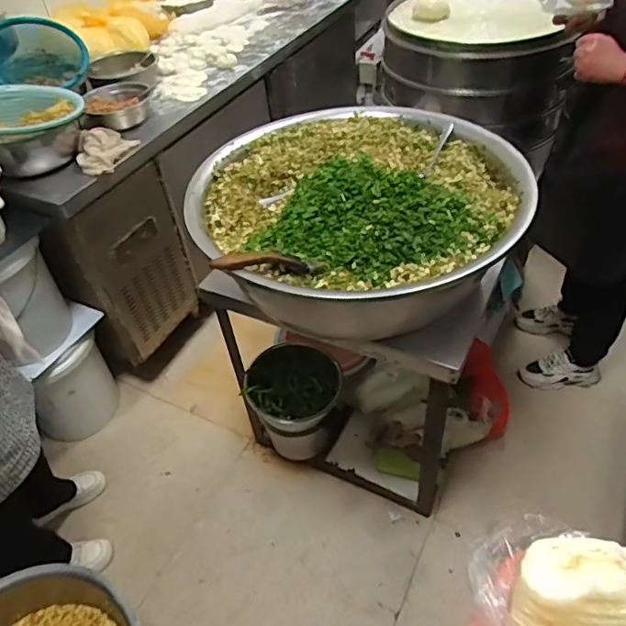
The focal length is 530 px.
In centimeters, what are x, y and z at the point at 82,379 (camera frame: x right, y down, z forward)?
(-69.7, 20.1, 158.6)

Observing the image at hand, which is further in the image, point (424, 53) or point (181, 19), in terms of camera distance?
point (181, 19)

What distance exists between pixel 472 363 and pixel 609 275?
0.44 m

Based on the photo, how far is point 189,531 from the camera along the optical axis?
1.46 metres

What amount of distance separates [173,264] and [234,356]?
564mm

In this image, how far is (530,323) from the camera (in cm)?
187.9

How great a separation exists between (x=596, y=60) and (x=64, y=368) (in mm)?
1520

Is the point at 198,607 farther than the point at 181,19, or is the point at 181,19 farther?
the point at 181,19

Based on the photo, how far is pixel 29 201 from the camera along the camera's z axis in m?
1.27

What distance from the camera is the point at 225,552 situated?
1.41 m

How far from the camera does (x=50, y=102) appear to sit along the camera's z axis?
55.19 inches

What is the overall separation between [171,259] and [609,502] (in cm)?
155.7

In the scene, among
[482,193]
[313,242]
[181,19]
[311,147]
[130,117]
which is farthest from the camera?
[181,19]

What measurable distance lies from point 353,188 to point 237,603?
3.528 ft

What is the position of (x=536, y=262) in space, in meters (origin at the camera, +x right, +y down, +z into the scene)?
(0.813, -0.185, 1.911)

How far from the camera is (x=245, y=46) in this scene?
191.1cm

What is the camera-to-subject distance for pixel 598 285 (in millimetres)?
1484

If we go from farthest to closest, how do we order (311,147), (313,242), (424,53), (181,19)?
1. (181,19)
2. (424,53)
3. (311,147)
4. (313,242)

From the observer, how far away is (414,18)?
151.1 cm

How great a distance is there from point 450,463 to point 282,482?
49.3cm

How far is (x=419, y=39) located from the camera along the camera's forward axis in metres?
1.40

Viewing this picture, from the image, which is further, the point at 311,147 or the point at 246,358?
the point at 246,358

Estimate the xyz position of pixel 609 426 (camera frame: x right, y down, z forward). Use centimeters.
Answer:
(94.4, 36.2, 167.6)
